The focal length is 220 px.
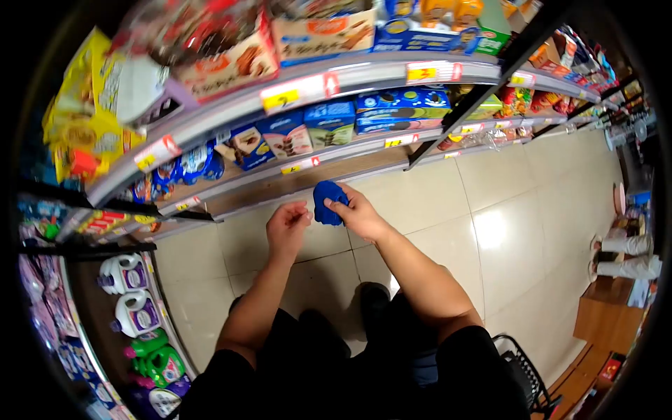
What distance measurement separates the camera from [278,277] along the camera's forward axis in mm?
420

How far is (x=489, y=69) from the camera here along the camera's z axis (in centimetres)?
23.3

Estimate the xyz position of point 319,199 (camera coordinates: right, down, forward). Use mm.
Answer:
(-46, -15, 458)

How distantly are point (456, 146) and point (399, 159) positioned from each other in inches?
10.81

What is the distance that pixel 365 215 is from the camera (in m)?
0.41

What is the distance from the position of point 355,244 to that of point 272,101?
737 millimetres

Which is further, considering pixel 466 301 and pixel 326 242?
pixel 326 242

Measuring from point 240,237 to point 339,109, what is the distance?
790mm

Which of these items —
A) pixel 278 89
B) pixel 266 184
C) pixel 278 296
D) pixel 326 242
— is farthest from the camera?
pixel 326 242

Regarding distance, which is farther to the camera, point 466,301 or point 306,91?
point 466,301

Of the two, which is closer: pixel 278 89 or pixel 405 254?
pixel 278 89

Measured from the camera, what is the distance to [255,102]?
225 millimetres

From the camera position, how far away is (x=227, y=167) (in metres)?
0.48

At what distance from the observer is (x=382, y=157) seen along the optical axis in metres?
0.79

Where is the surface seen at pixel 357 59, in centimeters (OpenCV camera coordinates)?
(2.0, -18.2, 22.0)

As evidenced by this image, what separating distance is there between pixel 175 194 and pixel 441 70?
2.204ft

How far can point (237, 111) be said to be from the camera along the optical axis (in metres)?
0.23

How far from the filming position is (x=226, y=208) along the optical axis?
81.8 cm

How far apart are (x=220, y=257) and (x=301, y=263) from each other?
0.41m

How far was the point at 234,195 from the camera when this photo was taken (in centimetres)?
79.8

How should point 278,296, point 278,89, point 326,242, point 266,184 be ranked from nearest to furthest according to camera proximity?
point 278,89 → point 278,296 → point 266,184 → point 326,242

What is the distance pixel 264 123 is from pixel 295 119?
56mm

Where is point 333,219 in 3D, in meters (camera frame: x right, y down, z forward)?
(-0.017, 0.028, 0.459)
